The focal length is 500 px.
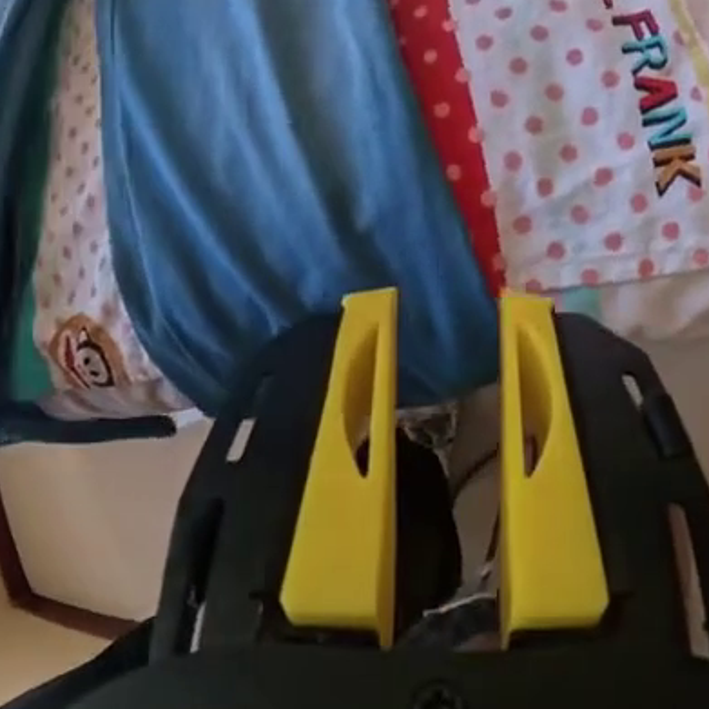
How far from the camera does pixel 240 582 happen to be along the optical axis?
6.8cm

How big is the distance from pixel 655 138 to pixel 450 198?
0.107 meters

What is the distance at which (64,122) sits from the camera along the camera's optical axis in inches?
14.09

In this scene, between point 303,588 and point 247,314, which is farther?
point 247,314

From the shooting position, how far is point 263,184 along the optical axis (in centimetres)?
27.3

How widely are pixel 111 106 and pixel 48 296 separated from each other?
5.86 inches

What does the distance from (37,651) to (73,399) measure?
140.5 centimetres

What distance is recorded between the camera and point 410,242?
24.6 cm

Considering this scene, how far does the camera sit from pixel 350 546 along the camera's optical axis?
0.070m

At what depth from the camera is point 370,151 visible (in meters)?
0.247

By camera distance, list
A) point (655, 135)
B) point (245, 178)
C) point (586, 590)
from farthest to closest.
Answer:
point (245, 178) → point (655, 135) → point (586, 590)

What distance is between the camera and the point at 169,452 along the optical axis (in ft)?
4.011

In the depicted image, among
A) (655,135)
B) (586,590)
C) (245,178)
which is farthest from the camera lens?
(245,178)

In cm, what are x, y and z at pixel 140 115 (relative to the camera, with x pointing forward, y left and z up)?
(30.7, 15.0, 15.6)

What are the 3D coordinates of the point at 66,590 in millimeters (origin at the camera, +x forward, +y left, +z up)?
(1486, 982, -784)

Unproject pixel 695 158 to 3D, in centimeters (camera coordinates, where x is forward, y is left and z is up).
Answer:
(19.5, -16.2, 9.3)

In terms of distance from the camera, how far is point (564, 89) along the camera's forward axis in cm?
21.3

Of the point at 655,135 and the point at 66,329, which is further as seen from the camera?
the point at 66,329

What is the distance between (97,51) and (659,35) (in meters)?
0.412

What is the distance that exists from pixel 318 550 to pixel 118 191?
328 mm

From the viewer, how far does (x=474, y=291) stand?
0.794 feet

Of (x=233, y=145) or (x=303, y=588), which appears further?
(x=233, y=145)

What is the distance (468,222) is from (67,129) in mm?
333
